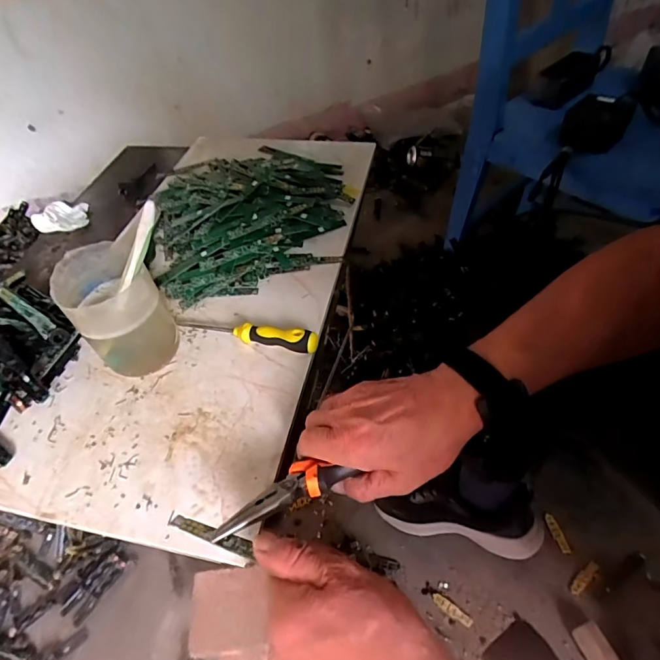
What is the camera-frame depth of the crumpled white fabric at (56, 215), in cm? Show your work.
Edge pixels: (29, 218), (88, 214)
Actual span across the line of sight ≈ 8.3 cm
Span in the image = √((88 - 29)² + (218 - 214)²) = 59 px
Focal length ≈ 440 px
Distance = focal length × actual span / span in the image = 440 × 8.3 / 59 = 61.9 cm
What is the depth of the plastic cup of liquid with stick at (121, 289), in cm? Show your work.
Edge pixels: (146, 202), (146, 375)
Actual span across the line of sight ≈ 15.4 cm
Span in the image = 375 - 202 = 173 px
Distance = focal length × actual span / span in the image = 440 × 15.4 / 173 = 39.2 cm
